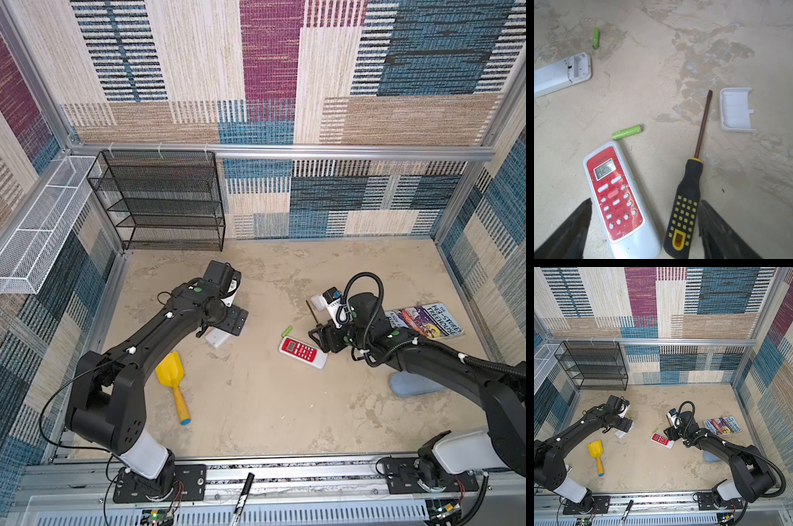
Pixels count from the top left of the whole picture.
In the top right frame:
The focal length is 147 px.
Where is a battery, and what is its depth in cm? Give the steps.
Pixel: (627, 132)
Endpoints: (612, 137), (642, 127)
Size in pixels = √((642 - 612)² + (137 - 127)²) = 32 px
Real size ≈ 4.6 cm
Distance from the camera = focal length · real size / size in pixels = 147 · 4.6 / 32 = 21.1 cm
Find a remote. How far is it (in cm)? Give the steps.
Pixel: (618, 194)
Endpoints: (598, 212), (641, 196)
Size in pixels = √((641 - 598)² + (212 - 196)²) = 46 px
Real size ≈ 5.5 cm
Distance from the camera = focal length · real size / size in pixels = 147 · 5.5 / 46 = 17.6 cm
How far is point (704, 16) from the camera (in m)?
0.26
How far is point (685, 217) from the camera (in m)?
0.15
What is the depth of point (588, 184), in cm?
20.3
